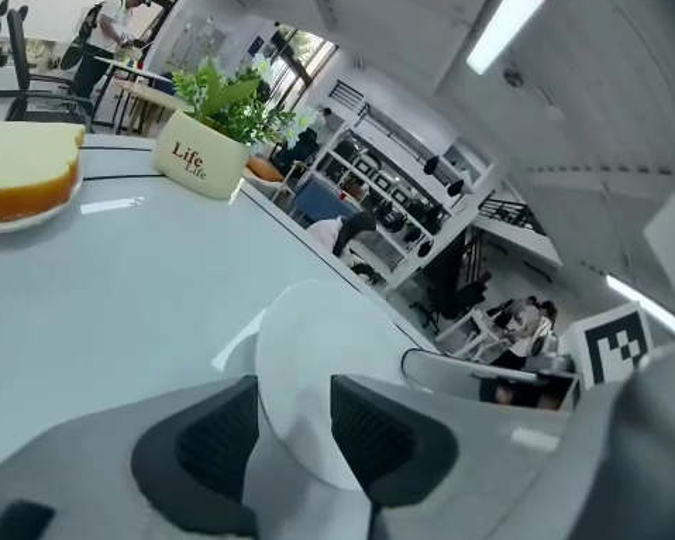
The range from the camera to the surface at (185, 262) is 0.14 m.
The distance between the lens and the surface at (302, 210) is 2.15 m.
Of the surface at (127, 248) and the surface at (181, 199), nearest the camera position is the surface at (127, 248).
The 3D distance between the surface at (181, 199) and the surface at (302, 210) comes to 2.05 m.
